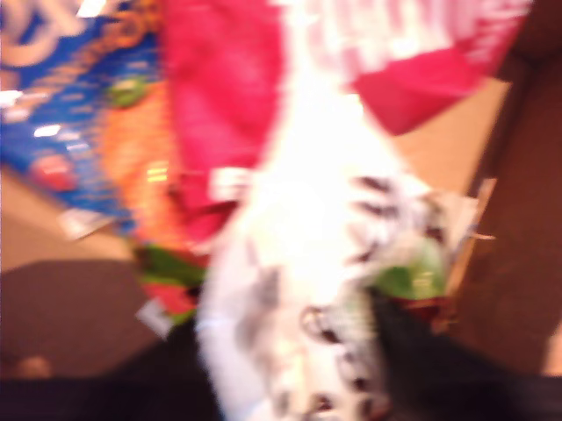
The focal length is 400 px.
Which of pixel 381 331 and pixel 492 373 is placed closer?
pixel 492 373

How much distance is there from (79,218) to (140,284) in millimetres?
34

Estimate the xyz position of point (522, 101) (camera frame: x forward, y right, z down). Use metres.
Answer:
(0.164, 0.097, -0.047)

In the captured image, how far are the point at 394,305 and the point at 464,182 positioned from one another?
7.7 cm

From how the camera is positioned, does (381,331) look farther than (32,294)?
No

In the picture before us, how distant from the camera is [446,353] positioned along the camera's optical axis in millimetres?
87

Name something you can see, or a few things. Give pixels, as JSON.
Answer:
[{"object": "white-green bag", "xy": [306, 264]}]

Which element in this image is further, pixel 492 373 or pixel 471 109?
pixel 471 109

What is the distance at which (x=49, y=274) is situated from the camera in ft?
0.501

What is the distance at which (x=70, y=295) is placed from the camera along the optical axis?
153mm

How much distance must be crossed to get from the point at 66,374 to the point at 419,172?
0.526 ft

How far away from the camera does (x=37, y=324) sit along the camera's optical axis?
152 mm

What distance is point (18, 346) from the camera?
0.151 meters

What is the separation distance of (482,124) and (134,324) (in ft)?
0.531

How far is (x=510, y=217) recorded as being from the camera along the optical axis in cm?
15.0

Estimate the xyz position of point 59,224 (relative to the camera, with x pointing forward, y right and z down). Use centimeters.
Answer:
(15.3, -8.7, 0.3)

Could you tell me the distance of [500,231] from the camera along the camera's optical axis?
0.153 meters

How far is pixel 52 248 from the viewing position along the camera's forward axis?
153 millimetres
